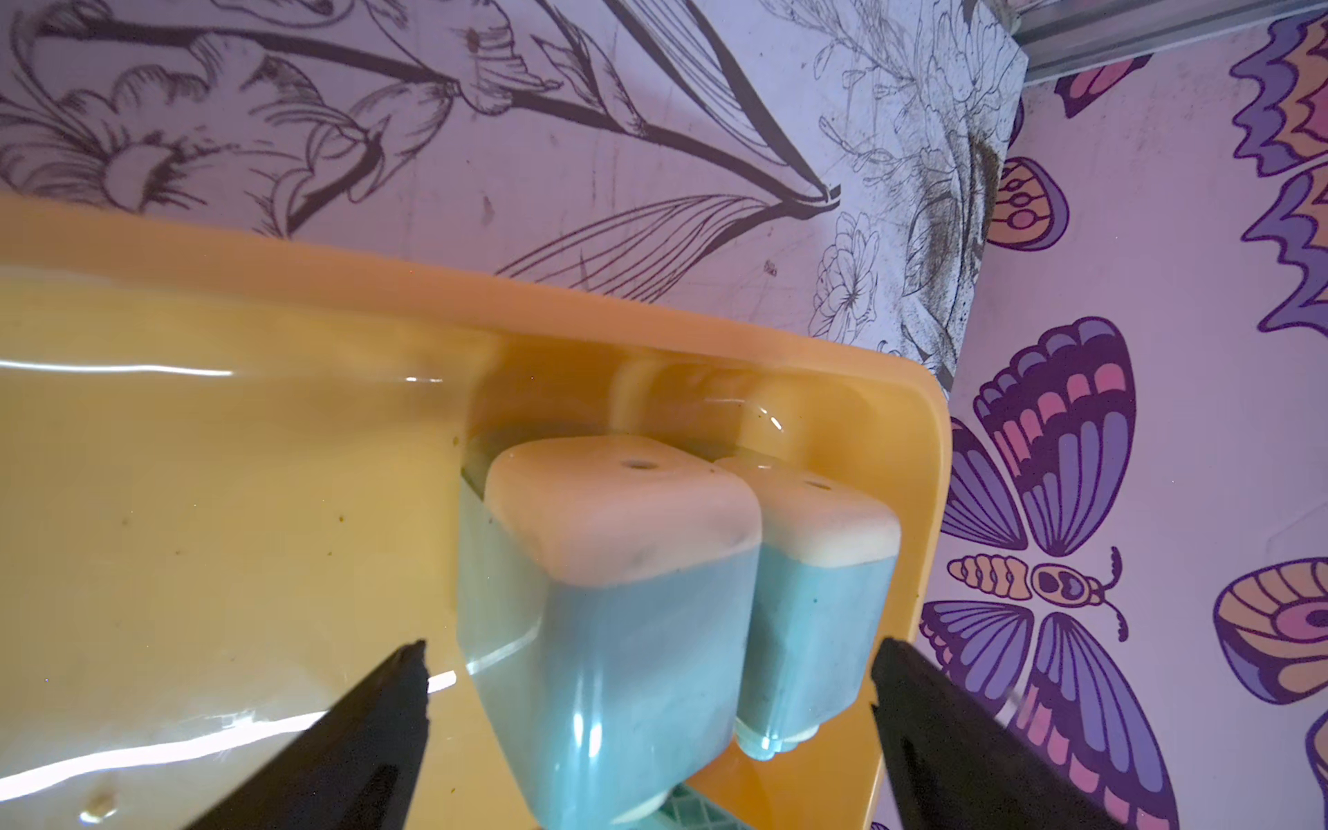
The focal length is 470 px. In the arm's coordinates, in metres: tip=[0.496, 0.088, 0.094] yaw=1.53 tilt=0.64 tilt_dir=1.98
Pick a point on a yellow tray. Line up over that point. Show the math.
Yellow tray: pixel (647, 317)
Where the gripper would land: (653, 670)
Offset right in the picture ≈ 0.004 m
Offset up in the picture ≈ 0.067 m
Picture right, in the arm's axes = (cos(yaw), sin(yaw)) = (cos(1.53), sin(1.53)) = (0.041, 0.999)
Picture up, in the arm's axes = (-sin(yaw), cos(yaw)) = (-0.999, 0.041)
Move = offset right × picture right + offset up × picture up = 0.004 × (0.041, 0.999) + 0.067 × (-0.999, 0.041) = (-0.067, 0.007) m
Target = tip + move = (0.496, 0.088) + (-0.067, 0.007) = (0.429, 0.095) m
Distance to move = √((-0.067)² + 0.007²) = 0.067 m
Lined up before the move (within 0.02 m)? 0.067 ≥ 0.02, so no
